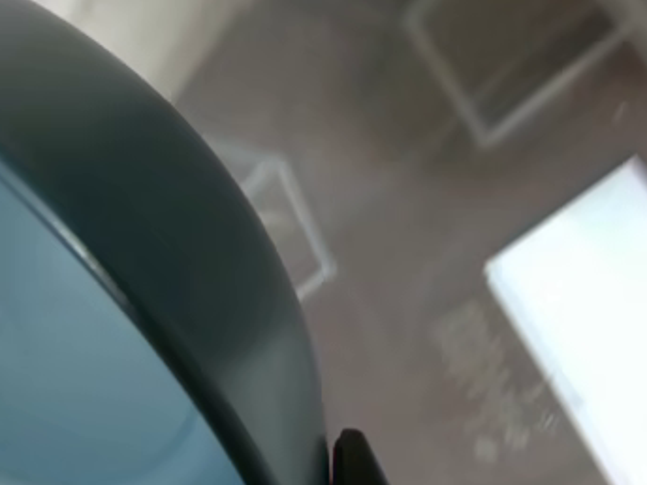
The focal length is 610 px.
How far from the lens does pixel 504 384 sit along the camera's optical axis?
251mm

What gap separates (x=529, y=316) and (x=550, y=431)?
0.149 feet

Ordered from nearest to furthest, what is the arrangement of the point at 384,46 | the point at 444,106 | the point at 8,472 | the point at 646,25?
the point at 8,472 → the point at 646,25 → the point at 444,106 → the point at 384,46

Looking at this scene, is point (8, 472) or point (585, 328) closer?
point (8, 472)

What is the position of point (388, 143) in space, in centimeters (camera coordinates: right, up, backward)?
(3.1, 4.6, -28.9)

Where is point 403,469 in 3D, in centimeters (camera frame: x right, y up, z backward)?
(3.8, -10.7, -28.5)

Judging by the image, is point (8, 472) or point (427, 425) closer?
point (8, 472)

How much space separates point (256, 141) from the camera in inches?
13.82

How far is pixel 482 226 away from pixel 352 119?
0.09m

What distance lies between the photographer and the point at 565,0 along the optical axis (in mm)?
234

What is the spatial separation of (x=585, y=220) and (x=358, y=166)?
0.11 metres

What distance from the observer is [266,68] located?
0.34 metres

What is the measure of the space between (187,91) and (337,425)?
0.753 ft

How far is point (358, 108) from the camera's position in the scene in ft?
0.99

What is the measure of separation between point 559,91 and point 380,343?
136 mm

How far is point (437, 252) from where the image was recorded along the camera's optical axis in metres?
0.27

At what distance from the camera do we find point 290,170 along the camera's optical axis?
13.10 inches

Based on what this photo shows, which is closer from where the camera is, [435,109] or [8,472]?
[8,472]

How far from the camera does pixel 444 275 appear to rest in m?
0.27

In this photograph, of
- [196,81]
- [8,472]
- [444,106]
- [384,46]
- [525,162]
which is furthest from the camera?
[196,81]

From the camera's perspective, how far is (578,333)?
0.757 feet

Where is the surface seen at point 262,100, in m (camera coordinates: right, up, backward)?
(-0.034, 0.080, -0.347)

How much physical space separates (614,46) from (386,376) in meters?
0.17
